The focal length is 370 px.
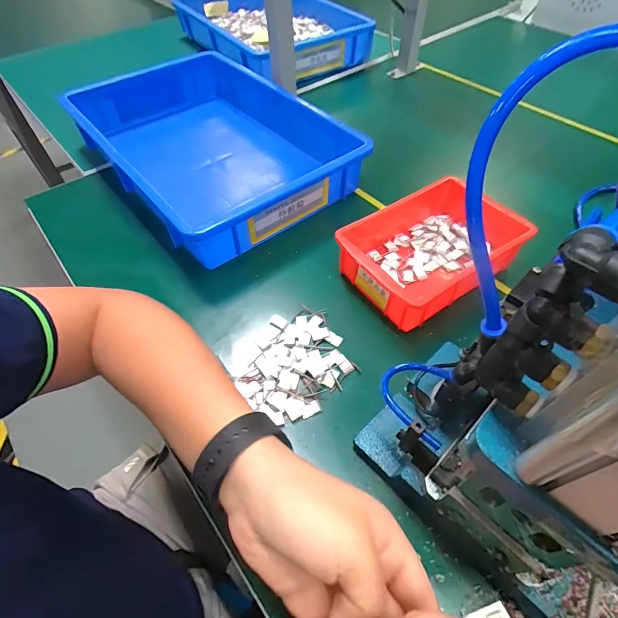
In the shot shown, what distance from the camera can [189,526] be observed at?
1.692ft

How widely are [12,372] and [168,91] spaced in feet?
1.953

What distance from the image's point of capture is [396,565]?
0.215 metres

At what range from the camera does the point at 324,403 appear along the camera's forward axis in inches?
14.22

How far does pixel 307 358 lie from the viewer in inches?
15.22

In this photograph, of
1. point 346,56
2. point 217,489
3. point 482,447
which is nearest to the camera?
point 482,447

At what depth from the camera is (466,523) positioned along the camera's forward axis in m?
0.255

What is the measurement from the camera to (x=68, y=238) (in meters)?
0.507

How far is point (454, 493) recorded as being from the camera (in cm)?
24.2

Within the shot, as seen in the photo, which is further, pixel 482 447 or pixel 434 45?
pixel 434 45

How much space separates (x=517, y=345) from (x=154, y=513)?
1.723 feet

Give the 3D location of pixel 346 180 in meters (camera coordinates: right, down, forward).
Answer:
(0.052, -0.178, 0.517)

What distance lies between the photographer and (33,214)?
0.534 metres

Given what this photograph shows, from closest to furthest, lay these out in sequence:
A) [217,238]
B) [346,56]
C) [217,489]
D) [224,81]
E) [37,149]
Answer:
[217,489] → [217,238] → [224,81] → [346,56] → [37,149]

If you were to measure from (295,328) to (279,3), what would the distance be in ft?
1.853

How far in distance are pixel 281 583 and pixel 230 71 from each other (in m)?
0.719

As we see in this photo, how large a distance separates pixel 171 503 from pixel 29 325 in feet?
1.174

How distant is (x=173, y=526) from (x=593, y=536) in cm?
51.2

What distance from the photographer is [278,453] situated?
0.763ft

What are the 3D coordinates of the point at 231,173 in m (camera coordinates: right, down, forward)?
(-0.121, -0.212, 0.582)

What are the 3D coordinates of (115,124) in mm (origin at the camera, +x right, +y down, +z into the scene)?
(-324, -310, 625)

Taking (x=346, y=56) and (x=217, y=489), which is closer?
(x=217, y=489)
